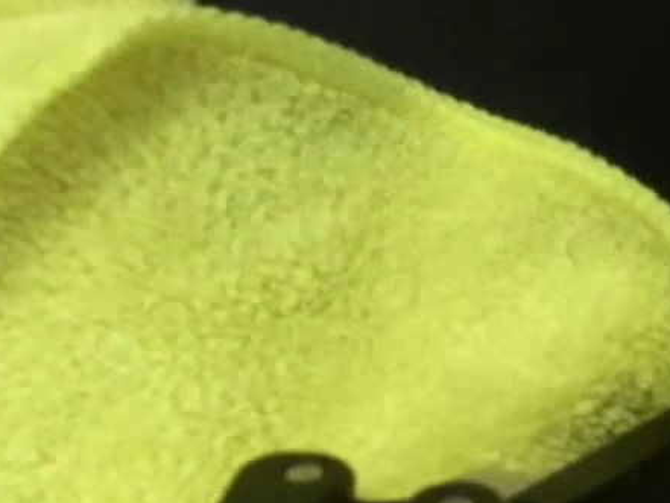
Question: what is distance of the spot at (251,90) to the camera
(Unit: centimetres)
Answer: Approximately 16.7 centimetres

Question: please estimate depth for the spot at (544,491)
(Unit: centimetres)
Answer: Approximately 12.7 centimetres

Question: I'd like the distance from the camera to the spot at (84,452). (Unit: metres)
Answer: Approximately 0.172 metres

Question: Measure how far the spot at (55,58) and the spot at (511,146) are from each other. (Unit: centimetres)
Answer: Approximately 6.5 centimetres

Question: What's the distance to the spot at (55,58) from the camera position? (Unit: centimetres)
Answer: Approximately 16.4 centimetres

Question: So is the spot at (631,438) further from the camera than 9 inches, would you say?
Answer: No

